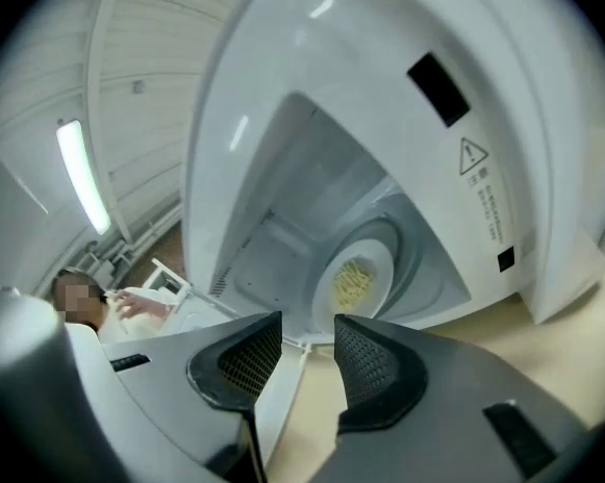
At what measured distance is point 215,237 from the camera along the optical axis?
0.349 feet

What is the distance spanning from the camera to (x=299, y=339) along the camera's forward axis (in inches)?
10.38

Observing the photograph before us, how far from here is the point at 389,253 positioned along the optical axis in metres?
0.185

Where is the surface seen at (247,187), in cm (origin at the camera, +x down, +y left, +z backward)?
(-2.9, 3.0, -8.0)

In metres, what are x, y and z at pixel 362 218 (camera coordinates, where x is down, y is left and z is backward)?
(-0.050, -0.131, -0.325)

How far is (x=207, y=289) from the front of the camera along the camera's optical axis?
8.24 inches

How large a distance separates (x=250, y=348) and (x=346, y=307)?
0.492 feet

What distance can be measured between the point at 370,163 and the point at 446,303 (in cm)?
27.8

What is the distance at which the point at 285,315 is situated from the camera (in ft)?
0.946

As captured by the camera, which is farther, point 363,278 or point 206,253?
point 363,278

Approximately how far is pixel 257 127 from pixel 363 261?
8.06 inches

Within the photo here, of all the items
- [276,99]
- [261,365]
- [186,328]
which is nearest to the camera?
[276,99]

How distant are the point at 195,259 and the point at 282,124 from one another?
0.148 m

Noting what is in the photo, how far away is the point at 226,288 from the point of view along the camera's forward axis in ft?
0.824

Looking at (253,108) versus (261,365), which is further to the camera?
(261,365)

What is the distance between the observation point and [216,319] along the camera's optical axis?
0.725 ft

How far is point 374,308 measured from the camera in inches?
6.18

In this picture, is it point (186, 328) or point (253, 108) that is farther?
point (186, 328)

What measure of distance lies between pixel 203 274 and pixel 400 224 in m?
0.279

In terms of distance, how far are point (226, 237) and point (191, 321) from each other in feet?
0.627

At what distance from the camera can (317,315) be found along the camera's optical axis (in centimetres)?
22.2

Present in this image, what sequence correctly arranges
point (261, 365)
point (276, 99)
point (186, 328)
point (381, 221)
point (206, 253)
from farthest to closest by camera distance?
point (381, 221), point (186, 328), point (206, 253), point (261, 365), point (276, 99)

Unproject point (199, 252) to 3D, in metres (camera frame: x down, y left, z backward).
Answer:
(0.011, 0.093, -0.128)
